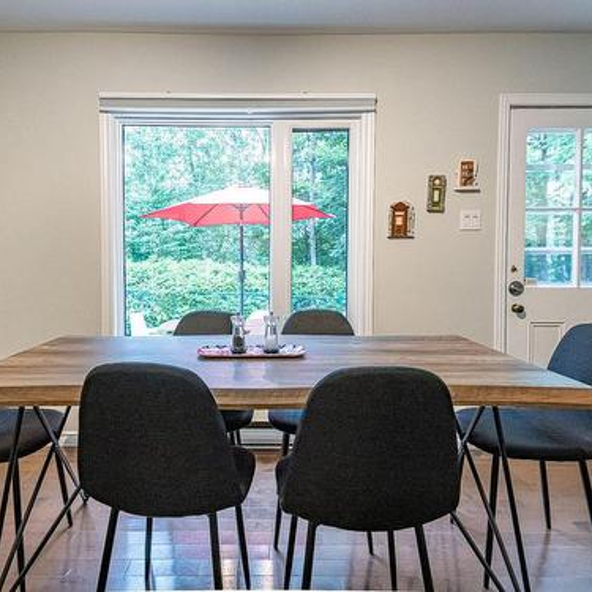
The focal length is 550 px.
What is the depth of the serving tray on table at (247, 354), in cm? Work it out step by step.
Edges: (197, 352), (305, 351)
True span ~ 37.2 cm
Span in the image = sqrt((305 - 197)**2 + (352 - 351)**2) = 108 px
Distance = focal length * true span / span in the image = 550 * 37.2 / 108 = 189.4 cm
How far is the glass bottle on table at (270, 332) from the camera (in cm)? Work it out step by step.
Edges: (271, 311), (271, 353)
True span ~ 15.1 cm
Span in the image = 353 - 311 = 42 px
Distance = focal length * true span / span in the image = 550 * 15.1 / 42 = 197.7 cm
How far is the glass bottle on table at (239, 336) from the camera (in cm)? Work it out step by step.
Edges: (238, 314), (238, 354)
True span ~ 14.0 cm
Span in the image = 354 - 314 = 40 px
Distance = focal length * true span / span in the image = 550 * 14.0 / 40 = 192.5 cm
